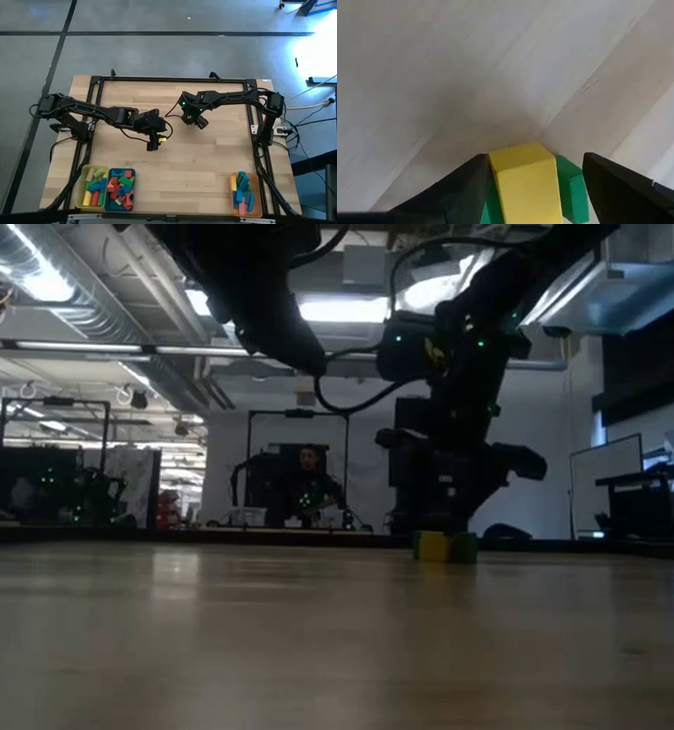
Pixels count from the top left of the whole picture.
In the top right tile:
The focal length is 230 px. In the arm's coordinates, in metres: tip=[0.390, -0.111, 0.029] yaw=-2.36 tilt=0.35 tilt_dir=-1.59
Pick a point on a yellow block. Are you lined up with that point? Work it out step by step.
Yellow block: pixel (525, 195)
Where the gripper would land: (531, 167)
Offset right in the image ≈ -0.001 m
Offset up in the image ≈ -0.014 m
Image right, in the arm's axes = (cos(yaw), sin(yaw)) = (cos(-2.36), sin(-2.36)) = (-0.710, -0.704)
Image up, in the arm's axes = (-sin(yaw), cos(yaw)) = (0.704, -0.710)
Move = offset right × image right + offset up × image up = -0.001 × (-0.710, -0.704) + (-0.014) × (0.704, -0.710) = (-0.009, 0.011) m
New position = tip + move = (0.390, -0.111) + (-0.009, 0.011) = (0.381, -0.100) m
Length of the move = √((-0.009)² + 0.011²) = 0.014 m
Lined up (within 0.02 m)? 0.014 < 0.02, so yes
